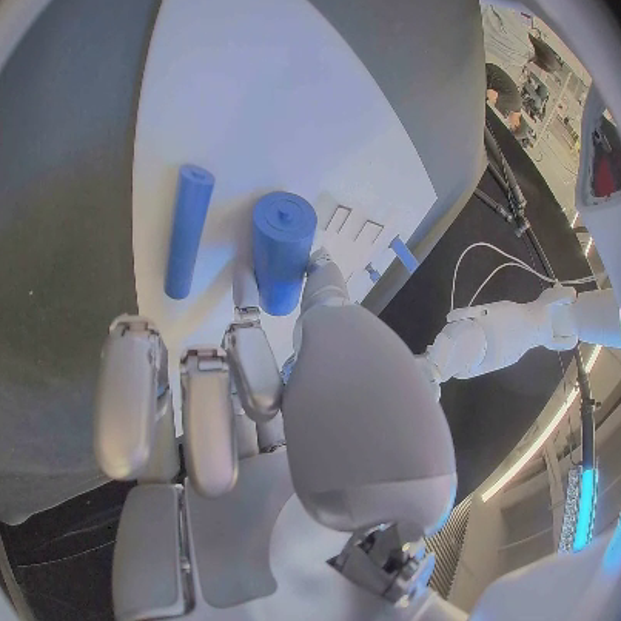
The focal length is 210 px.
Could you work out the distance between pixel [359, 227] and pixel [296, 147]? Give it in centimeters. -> approx. 8.2 cm
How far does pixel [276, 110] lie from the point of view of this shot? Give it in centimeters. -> approx. 7.6 cm
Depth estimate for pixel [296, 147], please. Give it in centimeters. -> approx. 9.6 cm
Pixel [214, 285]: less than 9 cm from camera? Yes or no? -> no
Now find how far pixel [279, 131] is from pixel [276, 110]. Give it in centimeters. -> approx. 0.9 cm
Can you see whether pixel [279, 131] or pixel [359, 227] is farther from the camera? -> pixel [359, 227]
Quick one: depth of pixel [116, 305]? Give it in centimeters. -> approx. 8.0 cm
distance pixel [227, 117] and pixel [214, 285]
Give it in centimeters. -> approx. 8.0 cm
